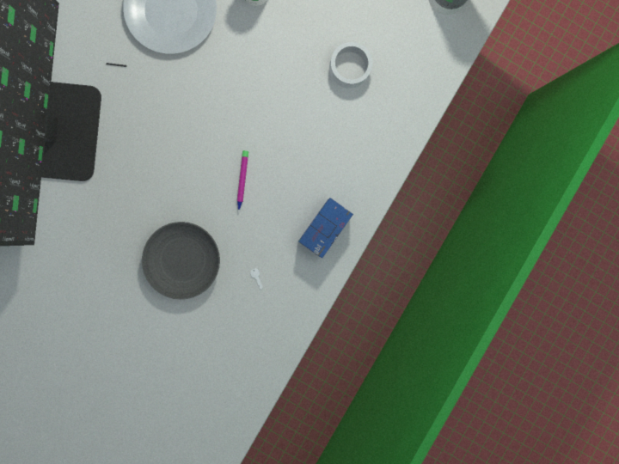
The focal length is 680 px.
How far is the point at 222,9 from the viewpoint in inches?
62.24

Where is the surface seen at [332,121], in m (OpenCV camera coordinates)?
(0.053, -0.258, 1.591)

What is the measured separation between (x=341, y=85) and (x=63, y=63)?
643mm

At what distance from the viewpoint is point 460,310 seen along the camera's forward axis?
5.460 ft

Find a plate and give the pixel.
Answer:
[169,9]

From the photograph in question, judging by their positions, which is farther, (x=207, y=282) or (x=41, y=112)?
(x=207, y=282)

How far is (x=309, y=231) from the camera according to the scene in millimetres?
1508

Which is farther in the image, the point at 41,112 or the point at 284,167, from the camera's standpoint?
the point at 284,167

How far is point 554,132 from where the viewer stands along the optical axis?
1736mm

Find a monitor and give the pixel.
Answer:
(22,115)

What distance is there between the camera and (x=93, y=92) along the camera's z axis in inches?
61.23

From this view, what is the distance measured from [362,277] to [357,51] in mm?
851

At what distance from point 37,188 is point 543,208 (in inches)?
42.97

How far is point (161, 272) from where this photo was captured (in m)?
1.561

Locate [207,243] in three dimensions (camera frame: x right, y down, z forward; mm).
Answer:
(-232, 26, 1558)

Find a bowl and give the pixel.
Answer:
[180,260]

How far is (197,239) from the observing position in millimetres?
1565

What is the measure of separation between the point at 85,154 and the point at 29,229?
23.3 centimetres

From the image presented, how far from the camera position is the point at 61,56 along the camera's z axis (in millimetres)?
1562
